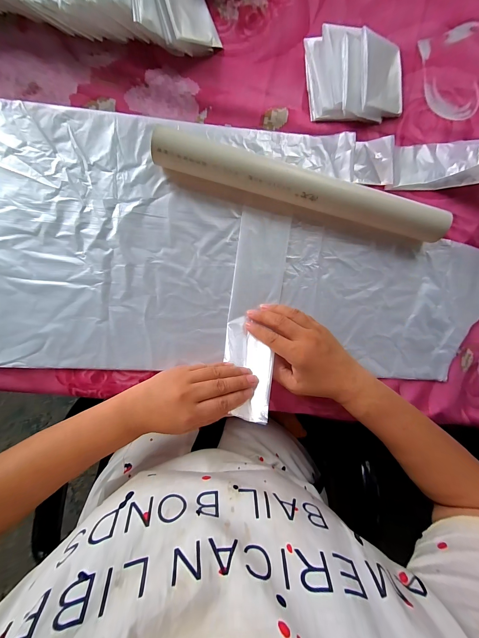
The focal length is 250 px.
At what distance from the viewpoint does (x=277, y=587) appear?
17.6cm

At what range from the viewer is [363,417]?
0.279 metres

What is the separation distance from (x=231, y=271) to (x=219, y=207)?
0.266 ft

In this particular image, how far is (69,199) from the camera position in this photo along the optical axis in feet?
0.966

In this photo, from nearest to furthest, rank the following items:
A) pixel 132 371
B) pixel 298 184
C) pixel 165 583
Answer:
pixel 165 583 < pixel 298 184 < pixel 132 371

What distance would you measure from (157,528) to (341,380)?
0.218 m

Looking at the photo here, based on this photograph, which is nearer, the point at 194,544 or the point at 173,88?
the point at 194,544

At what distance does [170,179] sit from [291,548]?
1.271 ft

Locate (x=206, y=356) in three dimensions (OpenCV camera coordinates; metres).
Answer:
(-0.042, 0.047, 0.315)

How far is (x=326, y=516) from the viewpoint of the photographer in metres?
0.229

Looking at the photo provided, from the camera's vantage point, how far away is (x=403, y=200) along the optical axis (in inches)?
11.49

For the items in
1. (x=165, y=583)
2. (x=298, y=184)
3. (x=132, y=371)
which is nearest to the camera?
(x=165, y=583)

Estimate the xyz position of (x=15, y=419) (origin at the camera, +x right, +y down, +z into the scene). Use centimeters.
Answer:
(-79.5, 35.7, 88.5)

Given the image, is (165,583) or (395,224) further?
(395,224)

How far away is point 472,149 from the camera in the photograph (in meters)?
0.303

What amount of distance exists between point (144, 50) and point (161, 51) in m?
0.019

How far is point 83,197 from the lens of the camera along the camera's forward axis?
0.971ft

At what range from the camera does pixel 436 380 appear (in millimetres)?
338

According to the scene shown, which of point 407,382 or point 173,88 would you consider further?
point 407,382

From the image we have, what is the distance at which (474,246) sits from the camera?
0.336m

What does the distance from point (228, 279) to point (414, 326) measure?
0.847 ft

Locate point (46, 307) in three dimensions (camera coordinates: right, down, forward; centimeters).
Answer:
(-23.1, -1.4, 29.8)

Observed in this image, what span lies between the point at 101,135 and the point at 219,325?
265 millimetres
